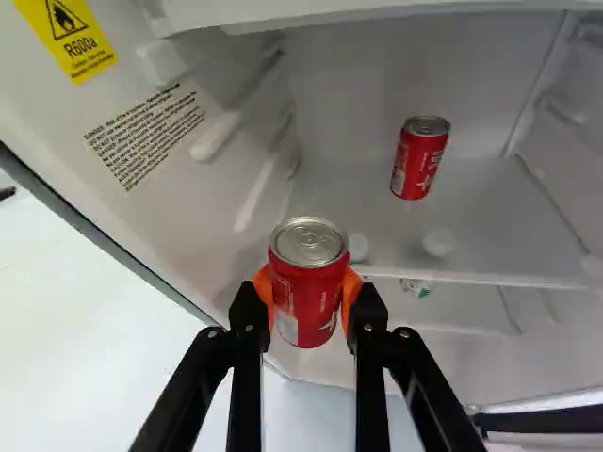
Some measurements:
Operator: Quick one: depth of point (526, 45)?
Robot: 28.4 centimetres
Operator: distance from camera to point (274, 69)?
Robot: 30.6 centimetres
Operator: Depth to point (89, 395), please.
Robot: 56.8 centimetres
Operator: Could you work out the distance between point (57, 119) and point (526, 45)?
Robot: 48.8 centimetres
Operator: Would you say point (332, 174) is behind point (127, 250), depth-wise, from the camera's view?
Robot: Yep
